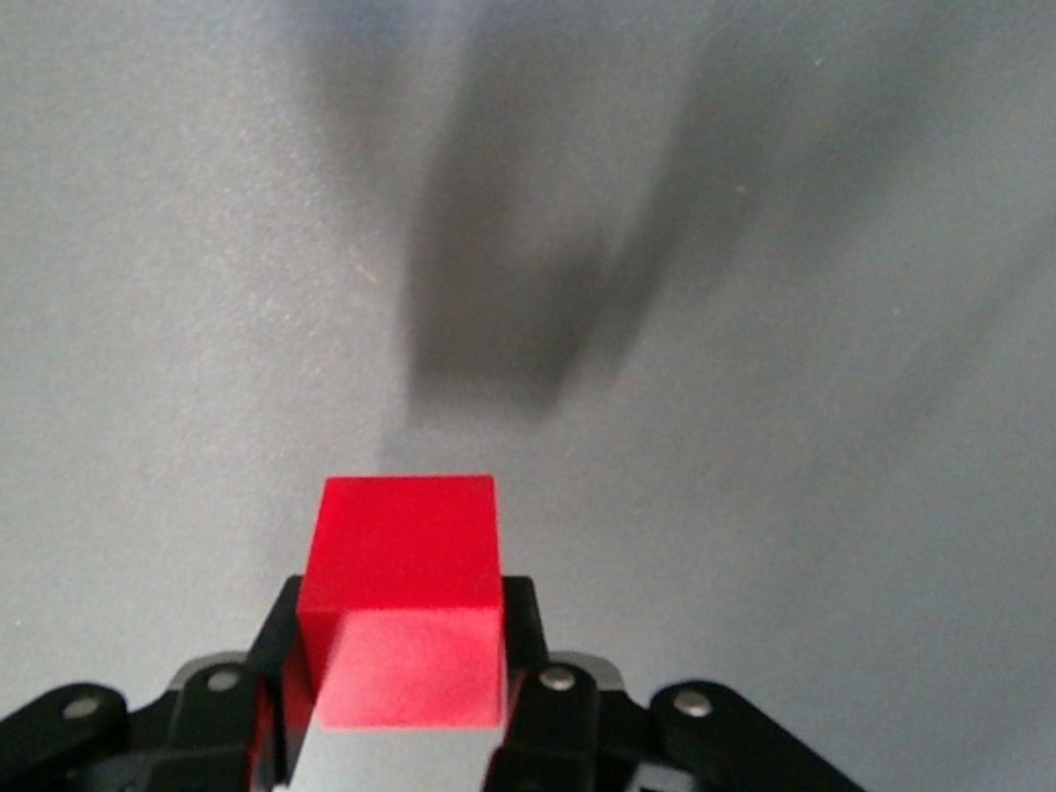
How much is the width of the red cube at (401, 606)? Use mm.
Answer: ~34 millimetres
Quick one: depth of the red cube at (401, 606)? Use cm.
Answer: ~12.5 centimetres
